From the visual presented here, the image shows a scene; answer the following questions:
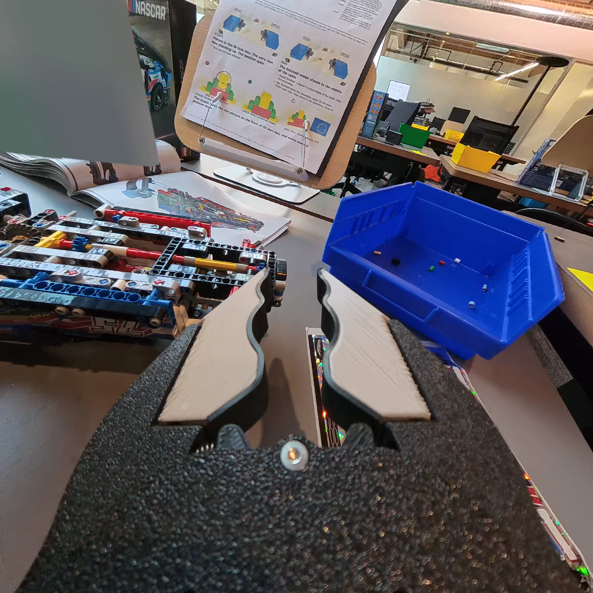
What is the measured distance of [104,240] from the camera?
0.612 ft

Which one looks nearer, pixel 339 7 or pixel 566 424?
pixel 566 424

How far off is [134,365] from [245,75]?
0.52 metres

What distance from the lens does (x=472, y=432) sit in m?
0.06

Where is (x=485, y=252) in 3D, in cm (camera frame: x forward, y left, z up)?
(43.3, -32.9, 7.7)

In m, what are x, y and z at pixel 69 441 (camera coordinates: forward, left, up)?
(0.145, 0.132, -0.085)

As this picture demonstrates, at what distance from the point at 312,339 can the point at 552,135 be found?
756.4 cm

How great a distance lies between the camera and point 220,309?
101mm

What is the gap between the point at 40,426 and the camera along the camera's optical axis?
148 millimetres

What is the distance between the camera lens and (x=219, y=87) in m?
0.46

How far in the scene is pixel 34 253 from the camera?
0.16 meters

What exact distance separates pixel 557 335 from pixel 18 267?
0.55 metres

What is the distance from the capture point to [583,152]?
1.24 meters

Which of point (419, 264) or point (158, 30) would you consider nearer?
point (419, 264)

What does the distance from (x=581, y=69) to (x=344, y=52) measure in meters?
7.56

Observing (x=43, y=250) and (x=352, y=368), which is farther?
(x=43, y=250)

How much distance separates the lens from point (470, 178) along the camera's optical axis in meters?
1.34
